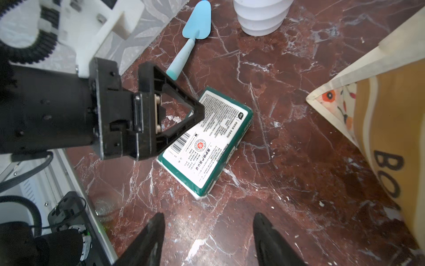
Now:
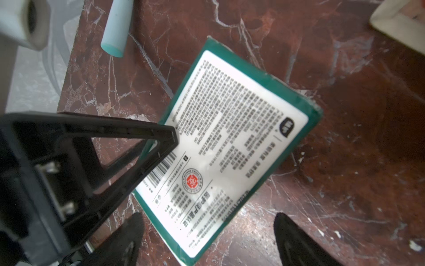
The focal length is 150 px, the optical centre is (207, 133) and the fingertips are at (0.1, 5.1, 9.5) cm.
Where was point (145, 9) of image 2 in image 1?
[195, 60]
